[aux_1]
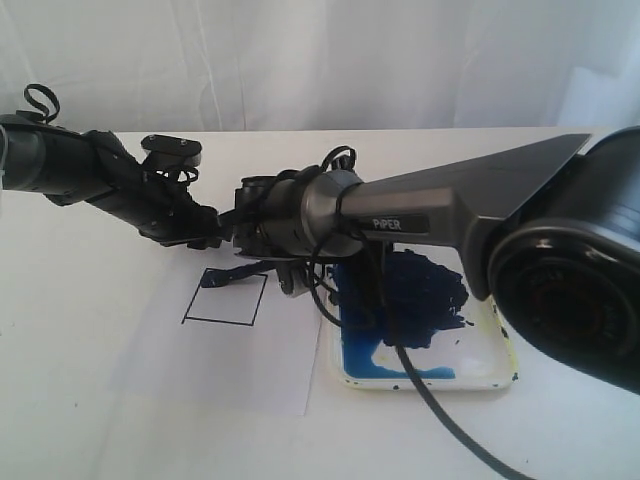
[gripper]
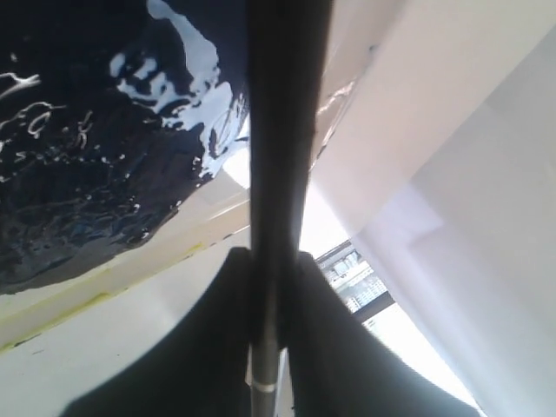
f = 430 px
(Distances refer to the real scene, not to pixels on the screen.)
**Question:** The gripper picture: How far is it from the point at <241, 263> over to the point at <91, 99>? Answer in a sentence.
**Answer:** Going straight from the point at <241, 263> to the point at <91, 99> covers 0.060 m.

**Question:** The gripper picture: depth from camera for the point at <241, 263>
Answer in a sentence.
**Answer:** Judging by eye, the point at <241, 263> is 0.107 m from the camera.

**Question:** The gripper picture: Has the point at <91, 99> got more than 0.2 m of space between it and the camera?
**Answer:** No

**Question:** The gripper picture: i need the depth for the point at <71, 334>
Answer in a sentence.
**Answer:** Along the camera's viewing axis, the point at <71, 334> is 0.274 m out.

